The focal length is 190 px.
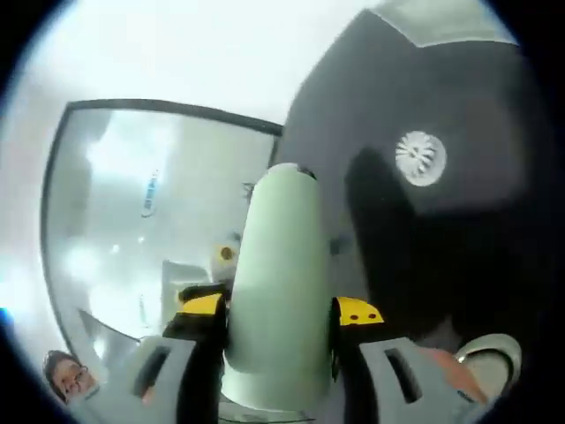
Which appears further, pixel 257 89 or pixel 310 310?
pixel 257 89

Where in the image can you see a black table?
[459, 256]

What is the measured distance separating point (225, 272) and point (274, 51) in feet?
1.86

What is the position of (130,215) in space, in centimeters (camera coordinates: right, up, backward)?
(-72.9, -2.2, -68.7)

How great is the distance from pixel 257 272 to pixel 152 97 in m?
1.03

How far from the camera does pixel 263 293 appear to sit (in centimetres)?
7.9

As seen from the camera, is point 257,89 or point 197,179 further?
point 197,179

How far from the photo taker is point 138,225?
0.70 metres

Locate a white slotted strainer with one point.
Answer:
[420, 157]

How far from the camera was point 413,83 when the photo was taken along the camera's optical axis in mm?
107

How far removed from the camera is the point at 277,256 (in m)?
0.09

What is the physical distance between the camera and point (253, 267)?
9.0cm

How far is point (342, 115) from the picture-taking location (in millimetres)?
239

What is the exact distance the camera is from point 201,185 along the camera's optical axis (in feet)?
2.59

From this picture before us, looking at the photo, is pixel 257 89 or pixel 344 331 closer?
pixel 344 331

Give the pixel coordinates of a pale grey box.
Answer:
(441, 22)

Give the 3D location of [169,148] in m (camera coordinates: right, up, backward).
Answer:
(-0.527, 0.296, -0.733)

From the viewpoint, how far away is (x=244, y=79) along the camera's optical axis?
0.53m

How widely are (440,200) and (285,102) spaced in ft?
2.31

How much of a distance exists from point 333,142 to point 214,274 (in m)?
0.28

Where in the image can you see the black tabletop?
(477, 265)
